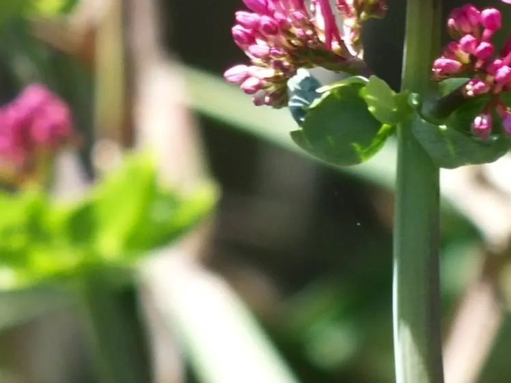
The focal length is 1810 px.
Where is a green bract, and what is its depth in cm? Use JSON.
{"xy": [341, 125], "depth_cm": 22.4}
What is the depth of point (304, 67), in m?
0.229
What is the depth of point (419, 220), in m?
0.211
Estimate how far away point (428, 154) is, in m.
0.215
